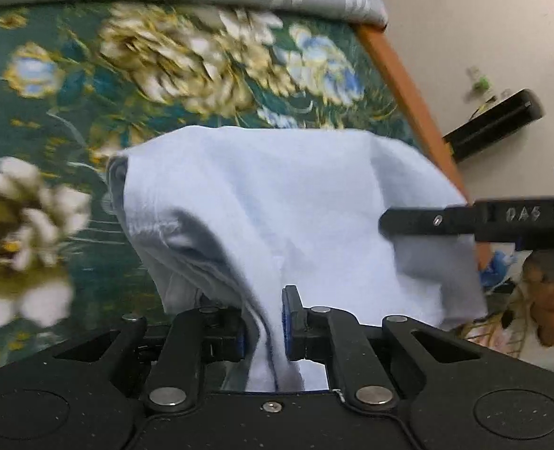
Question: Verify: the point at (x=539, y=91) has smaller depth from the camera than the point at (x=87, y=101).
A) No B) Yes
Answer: A)

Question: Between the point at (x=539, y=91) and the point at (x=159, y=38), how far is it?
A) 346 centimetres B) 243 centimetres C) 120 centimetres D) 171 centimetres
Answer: D)

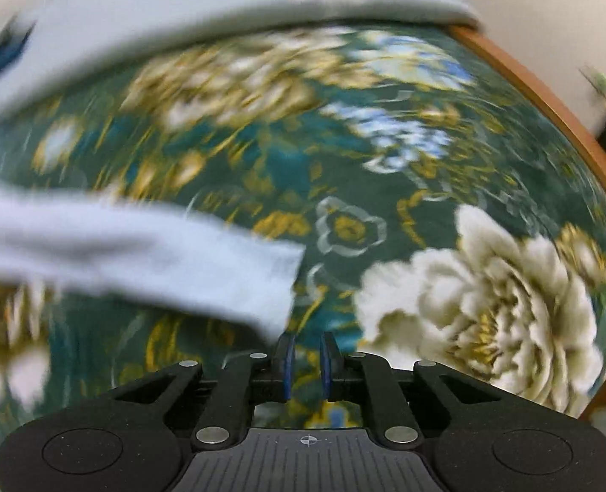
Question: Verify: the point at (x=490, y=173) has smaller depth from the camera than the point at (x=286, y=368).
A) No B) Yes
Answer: A)

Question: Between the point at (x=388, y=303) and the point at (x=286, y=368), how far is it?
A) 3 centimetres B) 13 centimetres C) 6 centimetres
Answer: B)

